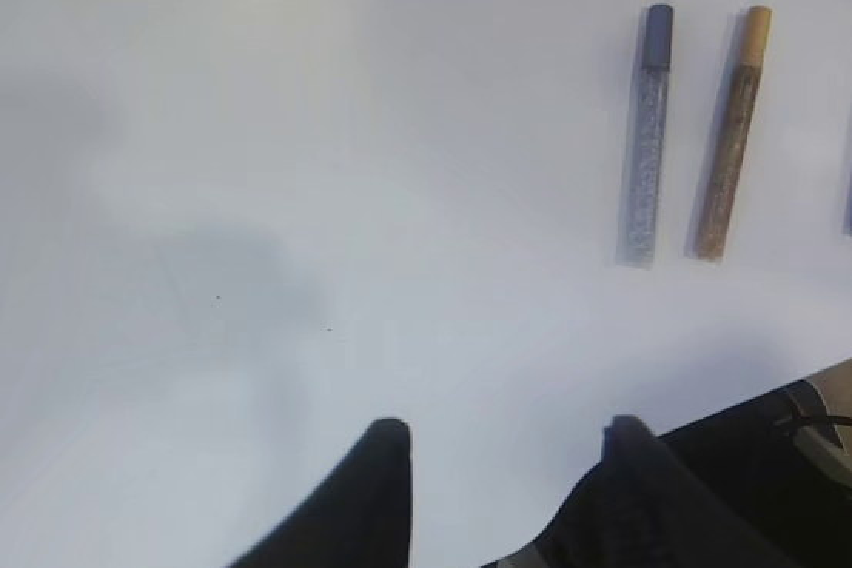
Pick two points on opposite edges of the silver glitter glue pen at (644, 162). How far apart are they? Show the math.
Real size ≈ 12.9 cm
Edges: (635, 265), (658, 4)
Size in pixels = √((658 − 635)² + (265 − 4)²) = 262 px
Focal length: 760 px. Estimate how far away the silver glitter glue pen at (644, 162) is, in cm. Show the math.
Depth = focal length × real size / size in pixels = 760 × 12.9 / 262 = 37.4 cm
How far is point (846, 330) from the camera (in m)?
0.38
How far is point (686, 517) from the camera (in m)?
0.09
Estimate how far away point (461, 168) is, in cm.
36.7
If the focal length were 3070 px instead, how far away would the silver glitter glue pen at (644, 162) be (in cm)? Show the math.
Depth = focal length × real size / size in pixels = 3070 × 12.9 / 262 = 151.2 cm
